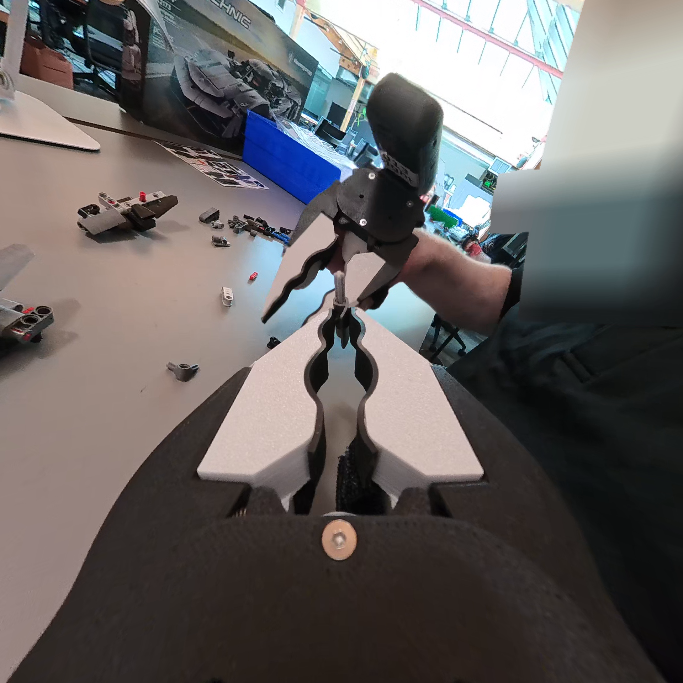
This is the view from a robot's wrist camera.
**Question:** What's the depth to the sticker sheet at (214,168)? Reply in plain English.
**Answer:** Somewhere near 55 cm.

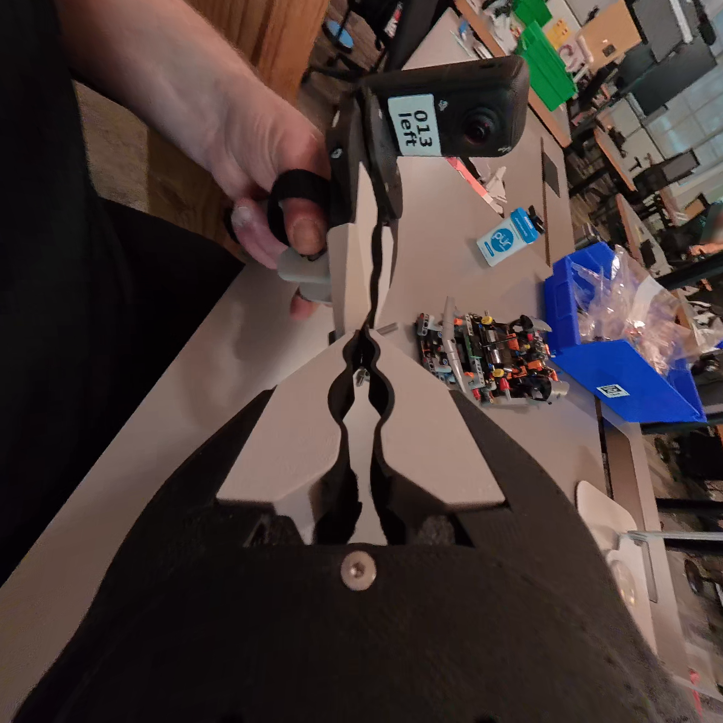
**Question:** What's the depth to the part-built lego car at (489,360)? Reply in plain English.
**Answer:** Somewhere near 34 cm.

